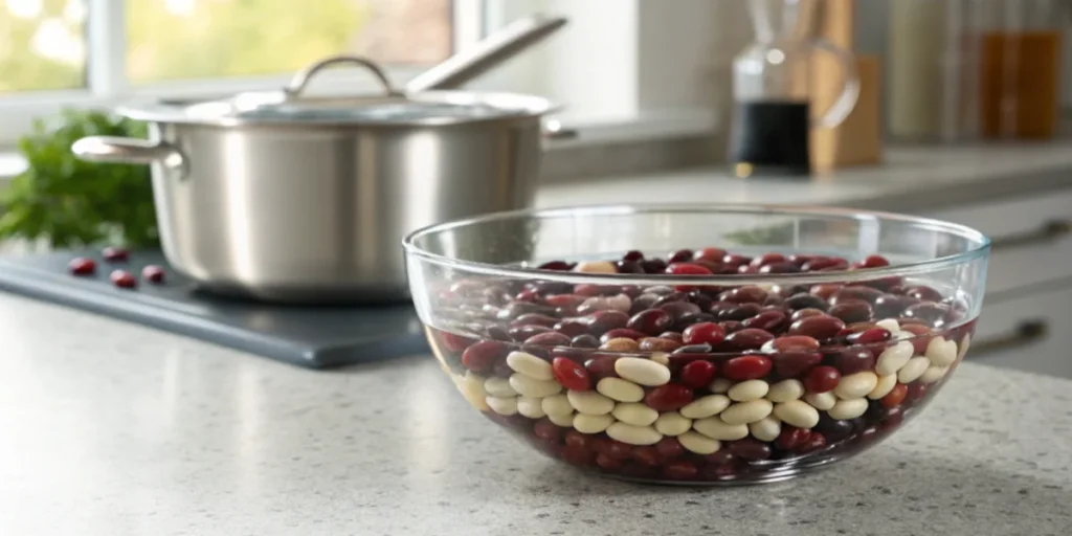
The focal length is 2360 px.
When you look at this picture and think about how far things are from the camera, which would you say is nearer, the wooden block seen at (857, 123) or the stainless steel pot seen at (322, 182)? -> Pretty sure it's the stainless steel pot.
What's the range from the camera to the pot lid seen at (344, 107)? (in metres) -> It's 1.47m away.
Measure the straight-line distance from the pot lid seen at (344, 107) to the clear glass mixing bowl seen at (700, 329). (in metres) -> I get 0.49m.
